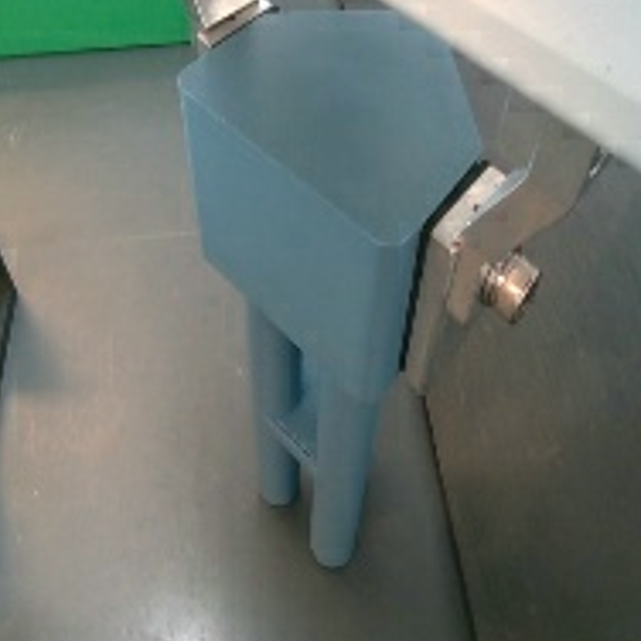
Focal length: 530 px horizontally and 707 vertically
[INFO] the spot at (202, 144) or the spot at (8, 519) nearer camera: The spot at (202, 144)
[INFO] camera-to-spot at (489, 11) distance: 7.2 cm
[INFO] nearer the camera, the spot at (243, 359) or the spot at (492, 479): The spot at (492, 479)
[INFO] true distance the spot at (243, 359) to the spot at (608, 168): 17.4 cm
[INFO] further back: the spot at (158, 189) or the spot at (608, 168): The spot at (158, 189)
